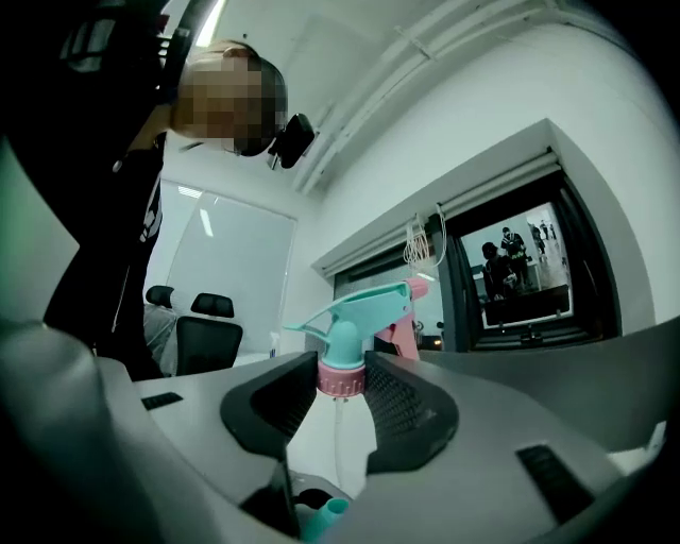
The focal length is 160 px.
the spot at 361,147 camera distance - 60.1 in
camera range to the spot at 362,375 - 3.9 in
point-to-point distance the spot at 373,150–the spot at 379,400 - 68.9 in
distance camera to the spot at 373,150 - 50.4 in
lens-to-spot at 379,400 distance - 3.3 in
d(the spot at 221,361, the spot at 215,203) - 64.3 in
